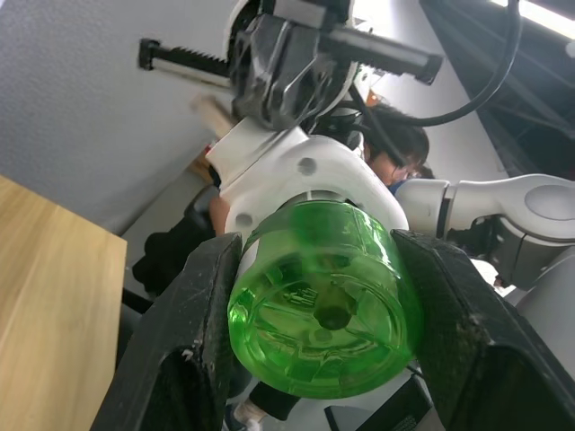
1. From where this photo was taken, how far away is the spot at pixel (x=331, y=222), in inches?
3.4 inches or so.
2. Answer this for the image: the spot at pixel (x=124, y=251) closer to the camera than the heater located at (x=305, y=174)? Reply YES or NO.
NO.
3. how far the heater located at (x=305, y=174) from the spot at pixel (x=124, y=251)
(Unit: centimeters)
About 43.1 centimeters apart.
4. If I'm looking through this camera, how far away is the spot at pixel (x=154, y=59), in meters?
Depth: 0.131 meters.
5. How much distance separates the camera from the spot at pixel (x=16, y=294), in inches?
12.8 inches.
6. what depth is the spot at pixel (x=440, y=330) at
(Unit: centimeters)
I'd estimate 7.0 centimeters.
